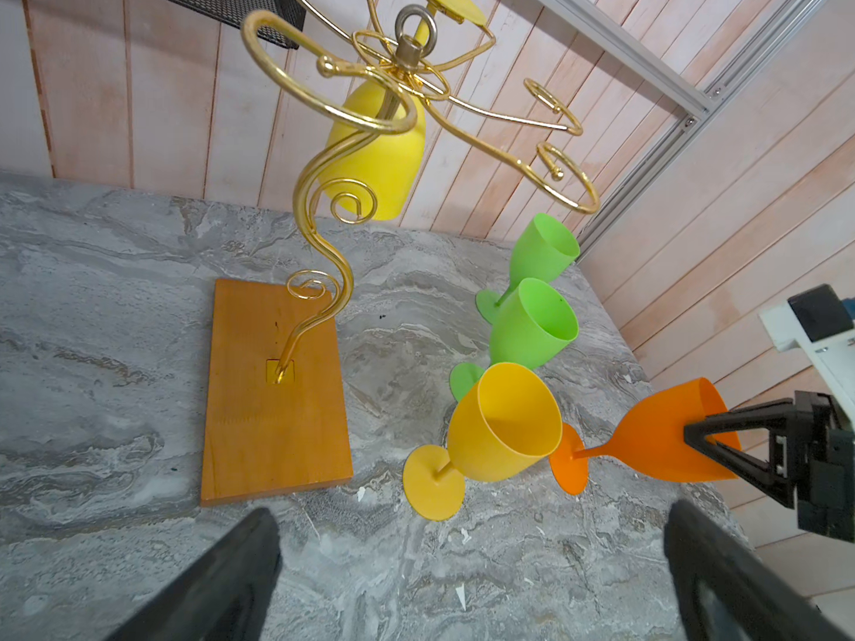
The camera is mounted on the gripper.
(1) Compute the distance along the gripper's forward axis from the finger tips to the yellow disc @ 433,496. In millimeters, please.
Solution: Close to 215mm.
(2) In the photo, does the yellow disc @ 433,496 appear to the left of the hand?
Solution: Yes.
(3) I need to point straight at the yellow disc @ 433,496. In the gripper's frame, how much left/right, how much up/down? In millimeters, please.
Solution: It's 40mm left and 267mm down.
